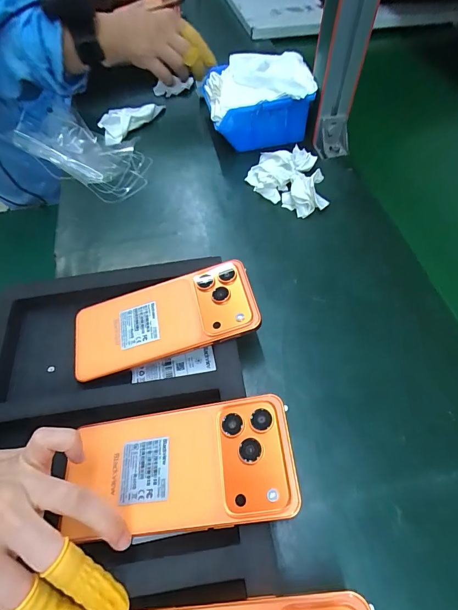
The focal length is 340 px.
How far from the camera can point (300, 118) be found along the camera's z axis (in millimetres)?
453

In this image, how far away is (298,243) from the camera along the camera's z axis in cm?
38.5

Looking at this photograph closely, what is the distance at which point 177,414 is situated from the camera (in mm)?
254

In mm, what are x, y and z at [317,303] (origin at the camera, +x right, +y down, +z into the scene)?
(89, -1, 343)

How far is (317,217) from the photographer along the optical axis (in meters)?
0.41

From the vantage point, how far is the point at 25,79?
484 millimetres

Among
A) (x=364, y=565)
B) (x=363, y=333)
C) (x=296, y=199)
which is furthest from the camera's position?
(x=296, y=199)

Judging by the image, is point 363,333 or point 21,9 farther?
point 21,9

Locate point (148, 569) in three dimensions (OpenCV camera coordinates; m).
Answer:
(-0.049, 0.161, 0.208)

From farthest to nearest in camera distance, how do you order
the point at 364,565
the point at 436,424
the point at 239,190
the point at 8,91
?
the point at 8,91 → the point at 239,190 → the point at 436,424 → the point at 364,565

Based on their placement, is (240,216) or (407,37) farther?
(407,37)

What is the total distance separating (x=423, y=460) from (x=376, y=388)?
0.198ft

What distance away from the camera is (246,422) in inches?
9.35

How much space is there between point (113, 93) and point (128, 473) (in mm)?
571

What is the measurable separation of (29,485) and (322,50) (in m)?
0.52

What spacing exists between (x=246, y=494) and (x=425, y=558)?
0.416ft

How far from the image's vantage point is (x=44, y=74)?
19.19 inches

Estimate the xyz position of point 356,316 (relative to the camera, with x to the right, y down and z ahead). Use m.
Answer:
(0.125, 0.011, 0.335)

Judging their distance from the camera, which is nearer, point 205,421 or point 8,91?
point 205,421

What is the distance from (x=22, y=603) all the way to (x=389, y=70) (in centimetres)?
90.7

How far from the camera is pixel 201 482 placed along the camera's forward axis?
227 millimetres

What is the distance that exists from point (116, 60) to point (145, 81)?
0.05m

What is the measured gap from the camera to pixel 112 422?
0.26m
